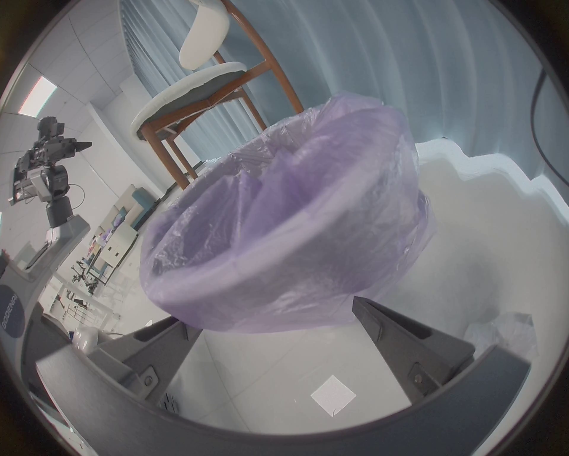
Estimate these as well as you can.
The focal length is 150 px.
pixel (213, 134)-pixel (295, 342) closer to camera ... Pixel (295, 342).
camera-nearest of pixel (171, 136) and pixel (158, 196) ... Pixel (171, 136).
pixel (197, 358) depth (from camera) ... 262 millimetres.
